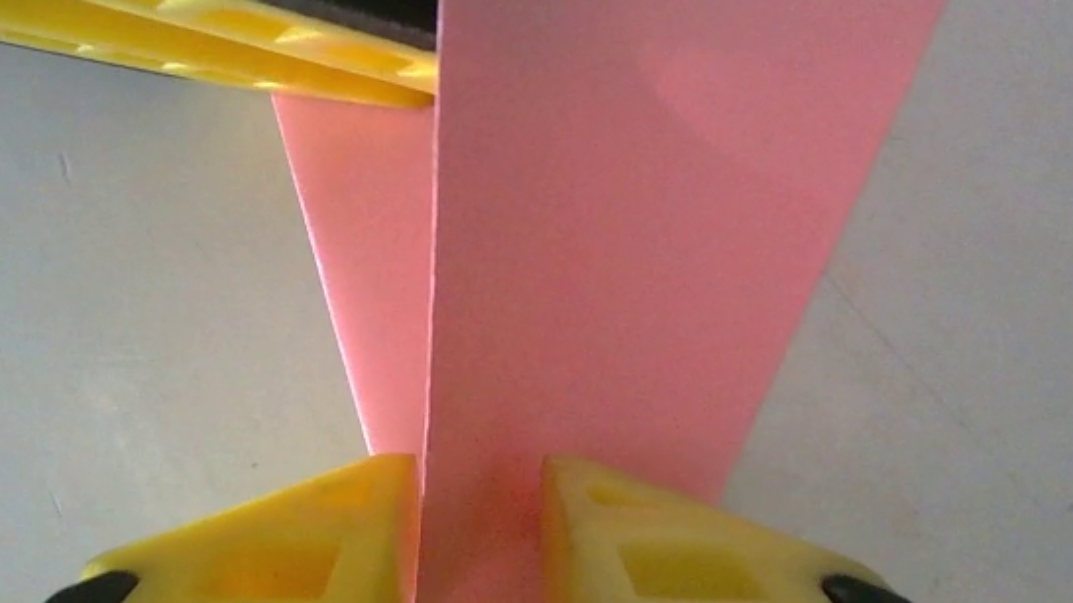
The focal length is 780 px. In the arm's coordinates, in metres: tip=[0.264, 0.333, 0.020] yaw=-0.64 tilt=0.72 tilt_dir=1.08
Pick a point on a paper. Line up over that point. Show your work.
Paper: pixel (686, 138)
Spot straight below the gripper: (478, 492)
Gap right in the image ~ 0.027 m
Gap up in the image ~ 0.044 m
Image right, in the arm's axes = (cos(yaw), sin(yaw)) = (cos(-0.64), sin(-0.64)) = (0.802, -0.597)
Image up, in the arm's axes = (-sin(yaw), cos(yaw)) = (0.597, 0.802)
Move = gap right * image right + gap up * image up = 0.027 * (0.802, -0.597) + 0.044 * (0.597, 0.802) = (0.048, 0.019) m
Target = tip + move = (0.264, 0.333) + (0.048, 0.019) = (0.312, 0.352) m
Distance to move = sqrt(0.048**2 + 0.019**2) = 0.052 m
Lined up before moving (within 0.02 m)? 0.052 >= 0.02, so no
